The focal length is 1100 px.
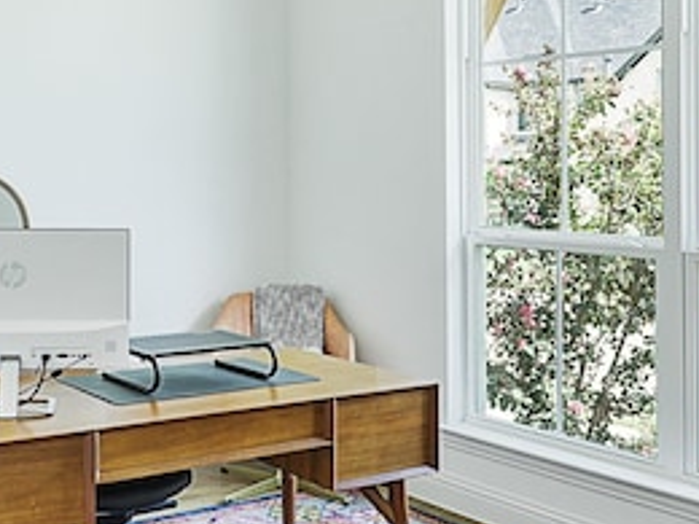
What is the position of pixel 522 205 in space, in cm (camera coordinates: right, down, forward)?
(60, -21, 404)

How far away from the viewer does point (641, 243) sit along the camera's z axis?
144 inches

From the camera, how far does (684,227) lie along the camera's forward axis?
3508mm

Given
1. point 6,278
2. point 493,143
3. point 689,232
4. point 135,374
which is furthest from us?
point 493,143

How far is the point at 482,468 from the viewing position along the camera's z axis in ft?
13.4

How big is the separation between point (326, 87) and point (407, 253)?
82 centimetres

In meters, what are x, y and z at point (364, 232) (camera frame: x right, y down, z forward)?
(0.05, -0.12, 4.48)

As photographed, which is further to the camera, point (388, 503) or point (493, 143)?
point (493, 143)

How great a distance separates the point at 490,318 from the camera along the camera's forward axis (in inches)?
165

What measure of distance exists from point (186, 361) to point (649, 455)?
1.57 metres

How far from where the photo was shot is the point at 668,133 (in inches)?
138

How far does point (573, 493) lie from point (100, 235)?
2.06 metres

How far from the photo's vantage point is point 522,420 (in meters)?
4.09

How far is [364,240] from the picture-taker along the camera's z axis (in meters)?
4.48

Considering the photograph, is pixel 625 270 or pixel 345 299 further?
pixel 345 299

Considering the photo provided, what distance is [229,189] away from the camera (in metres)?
4.64

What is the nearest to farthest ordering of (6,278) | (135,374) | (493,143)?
(6,278) < (135,374) < (493,143)

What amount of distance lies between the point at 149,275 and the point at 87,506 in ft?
7.45

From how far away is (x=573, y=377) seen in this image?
390cm

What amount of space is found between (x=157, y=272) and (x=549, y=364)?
155 centimetres

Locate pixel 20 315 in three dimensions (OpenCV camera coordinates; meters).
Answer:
(-0.69, 0.12, 2.26)

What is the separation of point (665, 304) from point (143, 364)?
1633mm
